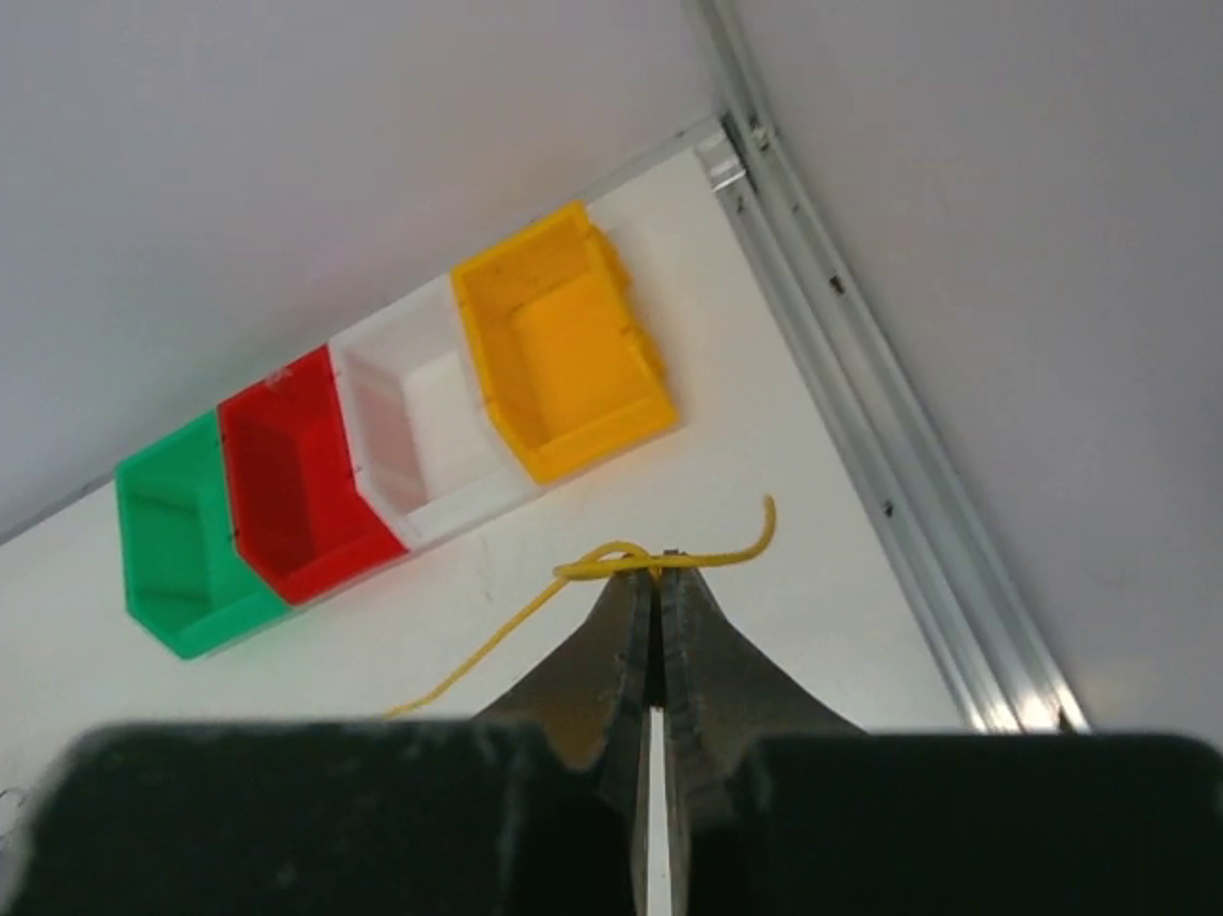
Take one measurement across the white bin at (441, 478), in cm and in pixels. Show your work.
Real size ≈ 19.1 cm
Opposite edges: (373, 314), (465, 530)
Size in the image = √((465 − 373)² + (530 − 314)²) = 235 px
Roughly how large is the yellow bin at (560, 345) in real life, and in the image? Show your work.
Real size ≈ 18.5 cm
Opposite edges: (510, 239), (607, 454)
Size in the image = √((607 − 510)² + (454 − 239)²) = 236 px
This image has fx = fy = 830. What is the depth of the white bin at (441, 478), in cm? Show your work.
Distance = focal length × real size / size in the image = 830 × 19.1 / 235 = 67.5 cm
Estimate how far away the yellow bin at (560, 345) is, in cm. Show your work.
Distance = focal length × real size / size in the image = 830 × 18.5 / 236 = 65.1 cm
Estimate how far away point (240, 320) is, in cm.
74.4
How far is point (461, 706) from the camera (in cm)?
63.3
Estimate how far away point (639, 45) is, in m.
0.630
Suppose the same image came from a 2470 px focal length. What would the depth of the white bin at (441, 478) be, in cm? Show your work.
Distance = focal length × real size / size in the image = 2470 × 19.1 / 235 = 200.8 cm
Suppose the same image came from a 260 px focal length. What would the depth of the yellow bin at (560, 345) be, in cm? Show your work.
Distance = focal length × real size / size in the image = 260 × 18.5 / 236 = 20.4 cm
